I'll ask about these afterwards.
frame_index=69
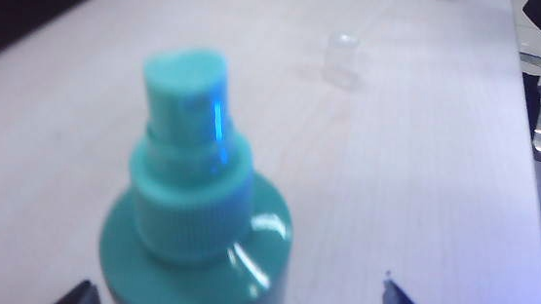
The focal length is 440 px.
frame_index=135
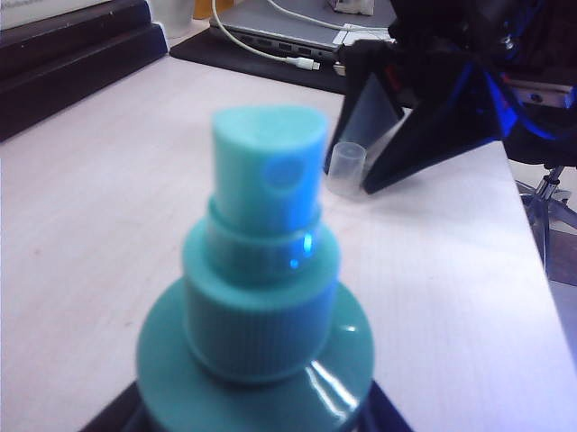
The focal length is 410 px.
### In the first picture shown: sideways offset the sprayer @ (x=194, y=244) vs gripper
Left 0.8 cm.

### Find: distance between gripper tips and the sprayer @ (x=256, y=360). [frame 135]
~3.1 cm.

